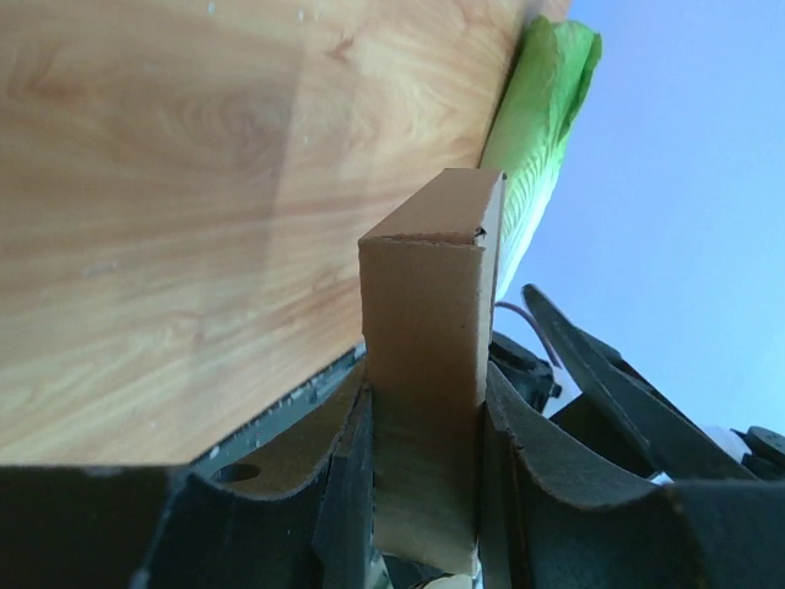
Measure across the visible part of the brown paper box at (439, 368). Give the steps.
True size ≈ 2.5 cm
Endpoints: (366, 363), (485, 372)
Size in pixels = sqrt((485 - 366)^2 + (372 - 363)^2) = 119 px
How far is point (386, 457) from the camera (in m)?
0.123
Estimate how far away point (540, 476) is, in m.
0.071
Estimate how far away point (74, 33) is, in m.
0.133
